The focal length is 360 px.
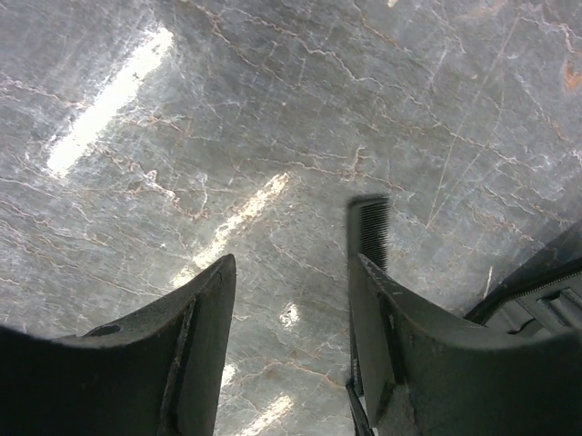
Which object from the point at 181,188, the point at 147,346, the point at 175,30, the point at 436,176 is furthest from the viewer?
the point at 436,176

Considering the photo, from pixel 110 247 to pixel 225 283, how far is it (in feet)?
0.33

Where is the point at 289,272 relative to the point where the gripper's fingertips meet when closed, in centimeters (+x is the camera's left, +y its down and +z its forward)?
(0.3, 1.5, 7.8)

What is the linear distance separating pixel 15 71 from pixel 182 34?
0.234 ft

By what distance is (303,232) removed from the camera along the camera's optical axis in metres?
0.22

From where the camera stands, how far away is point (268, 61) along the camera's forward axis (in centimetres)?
16.9

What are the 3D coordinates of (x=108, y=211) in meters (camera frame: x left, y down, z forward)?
(0.098, -0.004, 0.185)

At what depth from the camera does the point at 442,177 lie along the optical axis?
221mm

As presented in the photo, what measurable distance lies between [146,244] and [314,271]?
10.2 centimetres

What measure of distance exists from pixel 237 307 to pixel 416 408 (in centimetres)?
17.5

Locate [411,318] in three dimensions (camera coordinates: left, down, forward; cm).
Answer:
(-2.7, 2.3, 8.2)

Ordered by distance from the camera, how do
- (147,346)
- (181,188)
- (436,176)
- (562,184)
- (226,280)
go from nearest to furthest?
(147,346), (226,280), (181,188), (436,176), (562,184)

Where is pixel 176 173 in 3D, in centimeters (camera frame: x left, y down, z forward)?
(6.2, -2.4, 18.4)

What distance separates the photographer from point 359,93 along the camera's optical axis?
186 millimetres

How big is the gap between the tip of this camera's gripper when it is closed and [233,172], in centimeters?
6.8

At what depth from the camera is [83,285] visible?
0.657 ft

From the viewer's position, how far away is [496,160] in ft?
0.73

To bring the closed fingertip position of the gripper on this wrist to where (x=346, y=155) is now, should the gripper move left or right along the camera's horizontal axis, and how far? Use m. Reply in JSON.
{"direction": "right", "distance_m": 0.030}

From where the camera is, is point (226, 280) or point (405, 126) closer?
point (226, 280)

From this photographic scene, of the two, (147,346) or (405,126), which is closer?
(147,346)

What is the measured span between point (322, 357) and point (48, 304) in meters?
0.18

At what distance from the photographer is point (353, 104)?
0.19 metres

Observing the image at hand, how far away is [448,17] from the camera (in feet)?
0.59

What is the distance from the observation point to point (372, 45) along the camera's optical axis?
0.18 metres

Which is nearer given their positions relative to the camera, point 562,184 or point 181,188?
point 181,188

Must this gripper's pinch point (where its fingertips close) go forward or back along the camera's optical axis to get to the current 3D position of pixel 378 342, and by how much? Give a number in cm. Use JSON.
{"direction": "back", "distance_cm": 5.1}

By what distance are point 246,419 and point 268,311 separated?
111 millimetres
